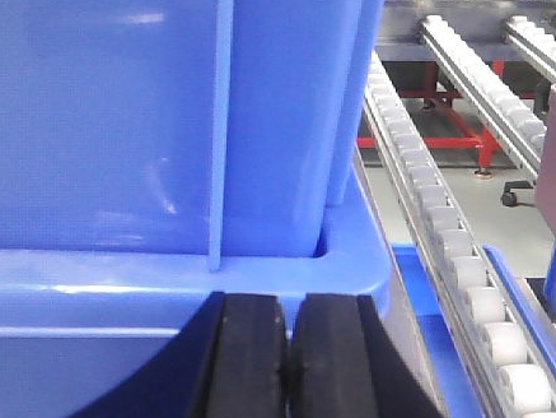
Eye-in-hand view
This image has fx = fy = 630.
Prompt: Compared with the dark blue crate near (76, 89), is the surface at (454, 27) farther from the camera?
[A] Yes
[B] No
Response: [A] Yes

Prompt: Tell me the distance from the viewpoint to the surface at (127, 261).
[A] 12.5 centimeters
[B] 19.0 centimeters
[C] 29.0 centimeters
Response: [B] 19.0 centimeters

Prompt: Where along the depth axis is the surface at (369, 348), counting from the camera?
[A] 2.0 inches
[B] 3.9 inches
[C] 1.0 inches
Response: [B] 3.9 inches

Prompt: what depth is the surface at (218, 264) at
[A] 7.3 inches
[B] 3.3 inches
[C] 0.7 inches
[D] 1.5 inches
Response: [A] 7.3 inches

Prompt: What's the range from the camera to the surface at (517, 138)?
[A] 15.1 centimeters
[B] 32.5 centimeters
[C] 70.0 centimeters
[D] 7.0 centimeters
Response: [C] 70.0 centimeters

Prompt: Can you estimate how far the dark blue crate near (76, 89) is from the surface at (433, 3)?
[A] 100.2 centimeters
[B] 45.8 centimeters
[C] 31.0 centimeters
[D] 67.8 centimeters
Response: [A] 100.2 centimeters

